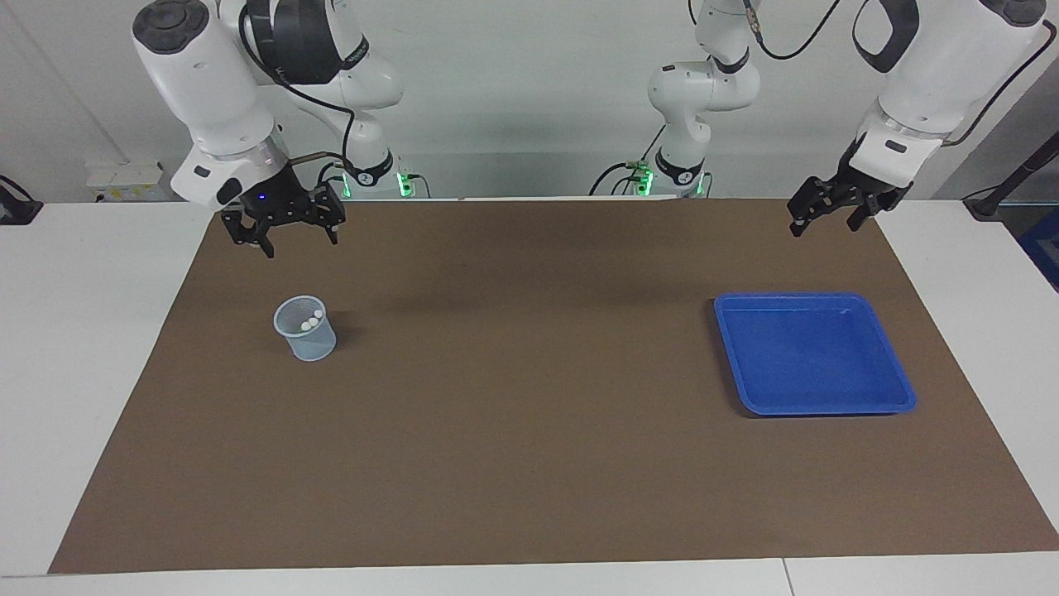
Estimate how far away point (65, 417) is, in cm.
90.4
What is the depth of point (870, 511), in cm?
84.0
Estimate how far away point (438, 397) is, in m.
0.942
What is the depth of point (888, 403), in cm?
94.5
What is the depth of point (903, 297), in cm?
110.1
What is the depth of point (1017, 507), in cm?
84.9
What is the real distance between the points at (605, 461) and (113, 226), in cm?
121.3
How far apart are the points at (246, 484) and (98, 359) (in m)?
0.419
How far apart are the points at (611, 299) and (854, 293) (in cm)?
52.4
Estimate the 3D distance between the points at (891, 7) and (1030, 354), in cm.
90.4
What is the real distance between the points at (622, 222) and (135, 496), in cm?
107.4
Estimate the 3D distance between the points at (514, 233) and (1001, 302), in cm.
107.8
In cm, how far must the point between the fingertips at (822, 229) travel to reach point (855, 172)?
13.5
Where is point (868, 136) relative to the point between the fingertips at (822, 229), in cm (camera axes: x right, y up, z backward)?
-5.4, 7.9, 18.2
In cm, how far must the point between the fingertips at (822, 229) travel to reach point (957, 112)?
23.9
